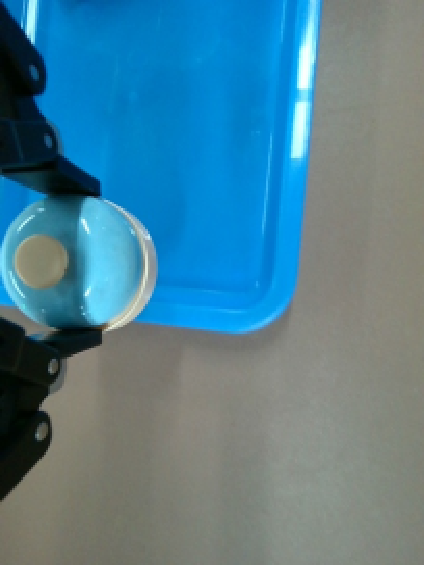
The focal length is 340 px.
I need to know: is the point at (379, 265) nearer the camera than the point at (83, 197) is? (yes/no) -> no
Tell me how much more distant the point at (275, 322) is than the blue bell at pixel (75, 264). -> around 4.2 in
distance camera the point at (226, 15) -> around 9.7 in
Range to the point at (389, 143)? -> around 8.7 in
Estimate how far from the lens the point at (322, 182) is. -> around 9.0 in
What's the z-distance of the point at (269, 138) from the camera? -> around 9.2 in
